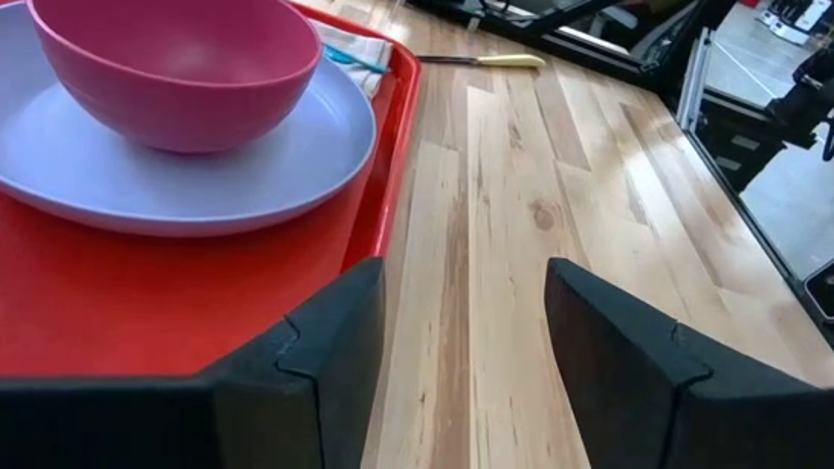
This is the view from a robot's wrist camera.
Describe the move, relative to the hand, that would put the fingertips at the tray seen at (69, 300). Give it in cm. No need to be exact. Answer in JSON. Positive means right and down and forward.
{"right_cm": -17, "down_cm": 6, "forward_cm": 10}

Find how much the white napkin seen at (368, 48) is above or below the end effector axis, per the wrist camera. Give it in cm. No need to be exact. Answer in JSON. Count down as positive.
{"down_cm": -3}

Would a 13 cm advance of the TCP along its approach vector fall short of the pink cup seen at (182, 51)? Answer in JSON.
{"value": true}

After going 80 cm forward, am I still short of the white napkin seen at (368, 48)? Answer in JSON.
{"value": false}

does the gripper need to shift right to line up with the white napkin seen at (368, 48)
Answer in JSON.
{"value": false}

Which way must you shift to be aligned with the pink cup seen at (182, 51): left or right? Answer in JSON.
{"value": "left"}

vertical distance from gripper axis to the pink cup seen at (182, 51) (end-effector frame)? Give it in cm. No need to be exact. Answer in JSON. Count down as positive.
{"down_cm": -4}

